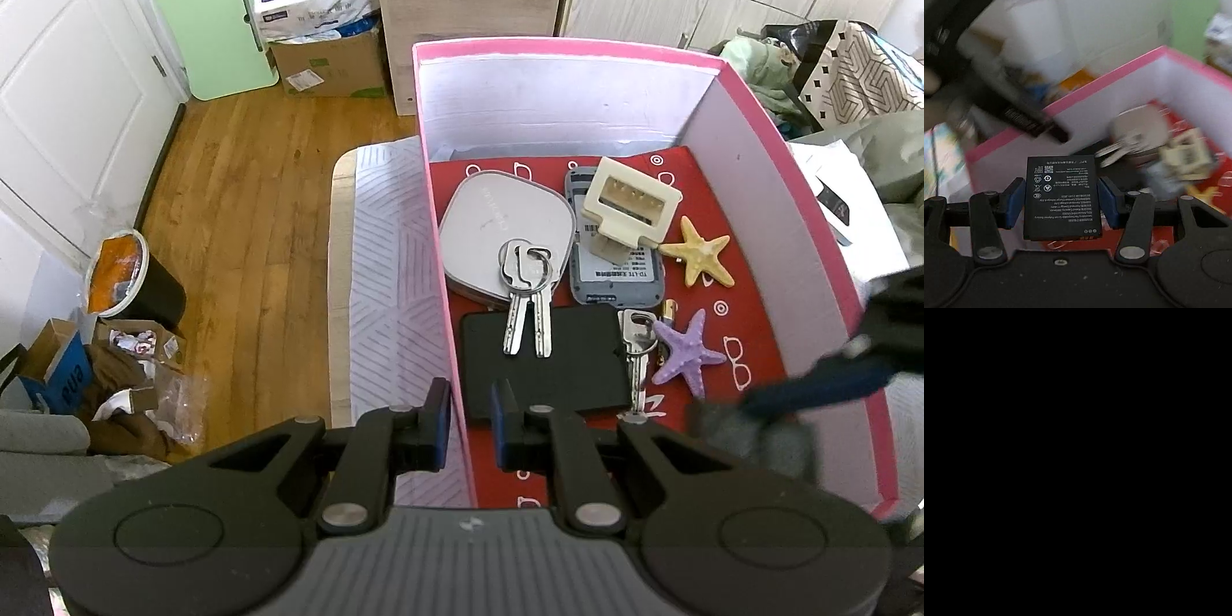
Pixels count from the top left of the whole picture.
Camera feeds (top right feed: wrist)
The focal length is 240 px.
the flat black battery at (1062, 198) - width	3.8 cm
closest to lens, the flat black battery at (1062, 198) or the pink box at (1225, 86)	the flat black battery
